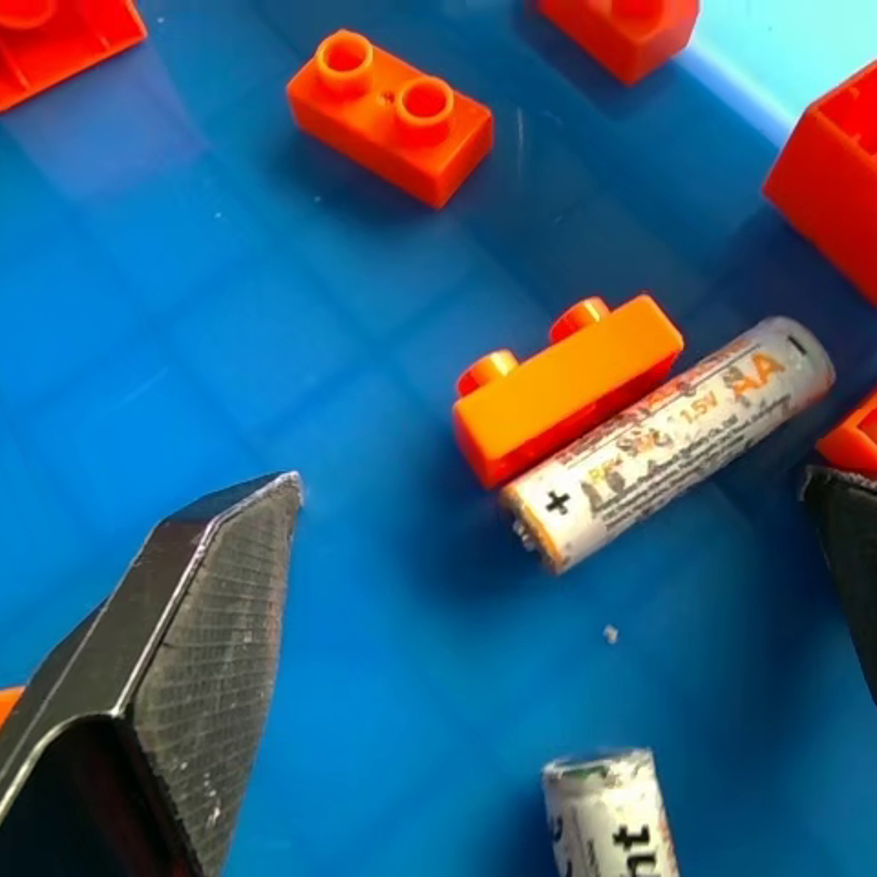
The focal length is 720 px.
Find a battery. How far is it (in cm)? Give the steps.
Position in the image: (667, 443)
Edges: (644, 399), (697, 482)
Apparent span = √((697 − 644)² + (482 − 399)²) = 98 px
True span ≈ 1.4 cm
Depth = focal length × true span / apparent span = 720 × 1.4 / 98 = 10.3 cm
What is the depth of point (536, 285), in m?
0.118
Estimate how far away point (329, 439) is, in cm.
11.0
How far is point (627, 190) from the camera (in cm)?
12.4
